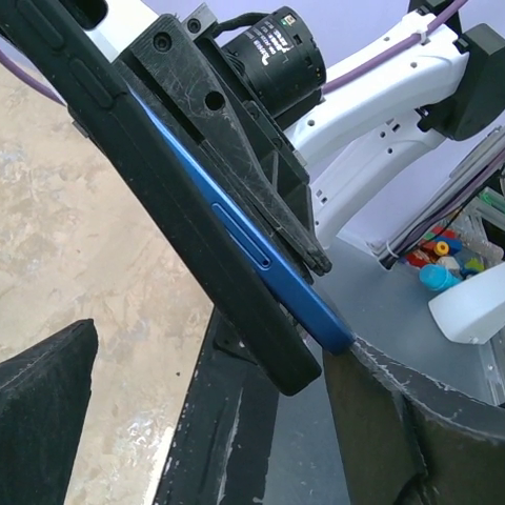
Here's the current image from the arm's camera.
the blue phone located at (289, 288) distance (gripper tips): 4.8 cm
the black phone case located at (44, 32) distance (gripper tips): 9.6 cm
